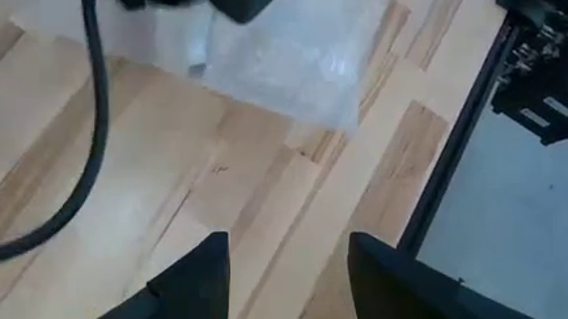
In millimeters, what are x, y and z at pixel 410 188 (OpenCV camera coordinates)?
(120, 29, 412)

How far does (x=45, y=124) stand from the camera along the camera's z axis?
346 mm

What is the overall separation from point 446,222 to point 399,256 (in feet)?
4.287

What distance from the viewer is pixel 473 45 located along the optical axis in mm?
480

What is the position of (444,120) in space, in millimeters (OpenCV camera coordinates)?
(162, -39, 444)

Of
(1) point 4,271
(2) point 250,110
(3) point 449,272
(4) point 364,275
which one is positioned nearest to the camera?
(4) point 364,275

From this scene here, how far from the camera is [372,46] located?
0.448 meters

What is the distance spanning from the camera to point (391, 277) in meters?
0.080

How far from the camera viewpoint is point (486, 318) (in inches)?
2.54

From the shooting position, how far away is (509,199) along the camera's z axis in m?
1.379

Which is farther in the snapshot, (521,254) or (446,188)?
(521,254)

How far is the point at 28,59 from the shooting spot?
35.8 centimetres

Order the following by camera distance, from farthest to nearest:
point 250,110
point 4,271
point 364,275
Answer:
1. point 250,110
2. point 4,271
3. point 364,275

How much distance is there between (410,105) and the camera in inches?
17.28

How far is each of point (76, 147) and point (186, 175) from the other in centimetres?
9.5

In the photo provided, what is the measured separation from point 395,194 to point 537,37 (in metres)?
0.339

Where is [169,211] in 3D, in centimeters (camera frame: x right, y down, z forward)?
(-9.7, 4.4, 35.1)

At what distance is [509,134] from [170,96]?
1.353m

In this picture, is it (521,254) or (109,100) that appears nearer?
(109,100)

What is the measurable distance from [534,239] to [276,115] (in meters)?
1.279

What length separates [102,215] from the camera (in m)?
0.337

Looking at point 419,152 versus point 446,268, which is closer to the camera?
point 419,152

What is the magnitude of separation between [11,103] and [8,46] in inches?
2.14
